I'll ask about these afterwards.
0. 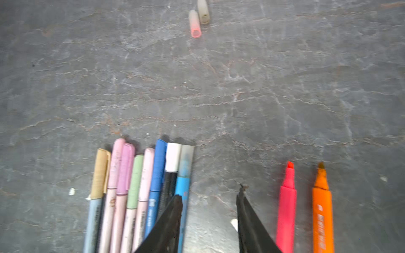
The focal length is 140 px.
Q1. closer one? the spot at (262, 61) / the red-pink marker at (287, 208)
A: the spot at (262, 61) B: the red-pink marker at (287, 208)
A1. B

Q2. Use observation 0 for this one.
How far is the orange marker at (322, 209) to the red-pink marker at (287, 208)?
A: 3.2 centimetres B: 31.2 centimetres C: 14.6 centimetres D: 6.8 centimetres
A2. A

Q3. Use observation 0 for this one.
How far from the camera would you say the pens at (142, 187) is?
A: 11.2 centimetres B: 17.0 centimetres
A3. B

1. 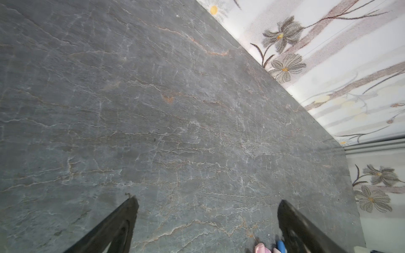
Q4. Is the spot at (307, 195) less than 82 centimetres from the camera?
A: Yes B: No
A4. A

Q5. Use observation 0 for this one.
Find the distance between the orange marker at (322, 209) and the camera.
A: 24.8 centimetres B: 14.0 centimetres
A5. B

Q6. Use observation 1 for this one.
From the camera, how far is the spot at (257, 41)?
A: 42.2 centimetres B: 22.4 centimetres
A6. A

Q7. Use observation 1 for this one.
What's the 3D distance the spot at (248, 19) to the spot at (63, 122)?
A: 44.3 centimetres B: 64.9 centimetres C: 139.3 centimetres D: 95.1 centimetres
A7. A

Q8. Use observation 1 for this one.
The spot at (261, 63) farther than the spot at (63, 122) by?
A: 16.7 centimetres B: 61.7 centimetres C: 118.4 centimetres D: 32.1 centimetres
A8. D

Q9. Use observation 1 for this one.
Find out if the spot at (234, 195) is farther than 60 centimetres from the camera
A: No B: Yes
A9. A

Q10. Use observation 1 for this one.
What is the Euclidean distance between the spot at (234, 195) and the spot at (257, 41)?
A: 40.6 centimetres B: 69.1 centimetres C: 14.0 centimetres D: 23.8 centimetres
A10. A

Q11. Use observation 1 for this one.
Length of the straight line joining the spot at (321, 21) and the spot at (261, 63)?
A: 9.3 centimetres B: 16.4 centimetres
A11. B

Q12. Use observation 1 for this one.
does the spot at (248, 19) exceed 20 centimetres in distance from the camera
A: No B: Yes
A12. B

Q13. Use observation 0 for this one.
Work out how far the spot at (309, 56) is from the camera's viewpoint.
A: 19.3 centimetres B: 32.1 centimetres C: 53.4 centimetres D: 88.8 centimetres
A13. A

